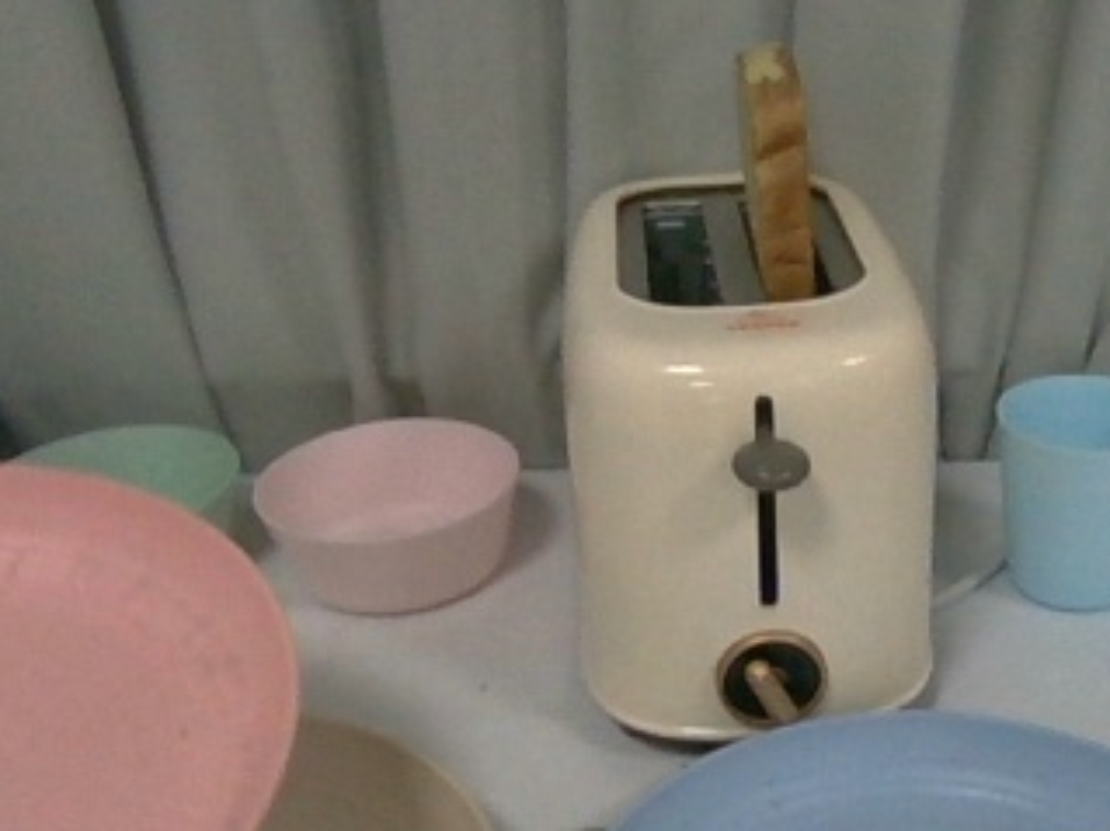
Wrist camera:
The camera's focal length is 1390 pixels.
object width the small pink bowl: 11.2 centimetres
